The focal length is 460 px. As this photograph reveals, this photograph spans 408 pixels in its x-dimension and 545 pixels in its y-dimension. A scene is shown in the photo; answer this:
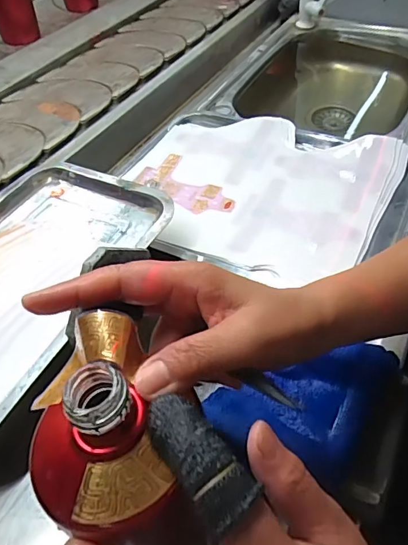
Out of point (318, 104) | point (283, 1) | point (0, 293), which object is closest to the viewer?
point (0, 293)

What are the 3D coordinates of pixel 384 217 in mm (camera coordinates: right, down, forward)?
(209, -64, 511)

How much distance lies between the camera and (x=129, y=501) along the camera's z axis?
201 millimetres

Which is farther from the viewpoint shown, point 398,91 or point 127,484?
point 398,91

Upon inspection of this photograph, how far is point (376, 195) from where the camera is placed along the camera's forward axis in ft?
1.750

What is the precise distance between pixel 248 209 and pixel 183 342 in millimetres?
354

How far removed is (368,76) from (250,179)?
461 mm

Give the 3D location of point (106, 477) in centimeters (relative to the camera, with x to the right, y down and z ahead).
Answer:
(-4.0, 8.4, 20.4)

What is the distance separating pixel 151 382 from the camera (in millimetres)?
219

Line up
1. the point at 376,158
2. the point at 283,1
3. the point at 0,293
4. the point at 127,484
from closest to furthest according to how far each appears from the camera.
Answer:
the point at 127,484 → the point at 0,293 → the point at 376,158 → the point at 283,1

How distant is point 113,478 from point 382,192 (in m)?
0.457

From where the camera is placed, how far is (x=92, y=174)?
0.541 meters

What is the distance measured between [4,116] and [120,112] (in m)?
0.197

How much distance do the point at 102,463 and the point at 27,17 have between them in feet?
3.281

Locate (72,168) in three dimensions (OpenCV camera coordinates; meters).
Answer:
(-0.156, -0.126, 0.551)

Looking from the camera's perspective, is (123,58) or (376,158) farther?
(123,58)

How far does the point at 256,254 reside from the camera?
0.501 m

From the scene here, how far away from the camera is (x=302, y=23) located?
3.012 ft

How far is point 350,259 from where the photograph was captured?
1.611 feet

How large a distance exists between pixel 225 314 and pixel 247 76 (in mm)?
706

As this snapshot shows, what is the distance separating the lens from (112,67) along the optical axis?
0.828 meters

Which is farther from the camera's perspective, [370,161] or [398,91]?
[398,91]

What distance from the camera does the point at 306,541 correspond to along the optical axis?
0.686 feet
